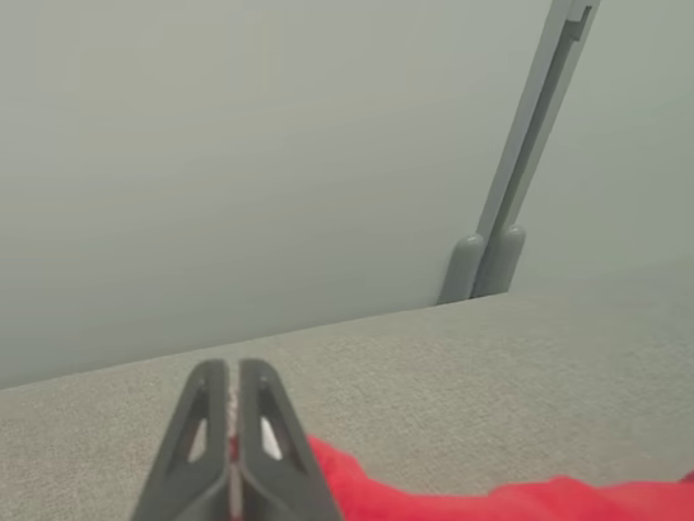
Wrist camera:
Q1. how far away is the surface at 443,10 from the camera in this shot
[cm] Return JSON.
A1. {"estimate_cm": 63}

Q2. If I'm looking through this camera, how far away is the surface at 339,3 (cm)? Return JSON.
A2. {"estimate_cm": 58}

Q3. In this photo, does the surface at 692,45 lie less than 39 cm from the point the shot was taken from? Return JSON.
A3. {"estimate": false}

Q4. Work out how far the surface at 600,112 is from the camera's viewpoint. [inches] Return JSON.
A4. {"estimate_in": 32}

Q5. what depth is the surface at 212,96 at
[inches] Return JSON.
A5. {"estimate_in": 22}

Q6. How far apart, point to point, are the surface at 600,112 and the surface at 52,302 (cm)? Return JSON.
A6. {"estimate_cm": 66}

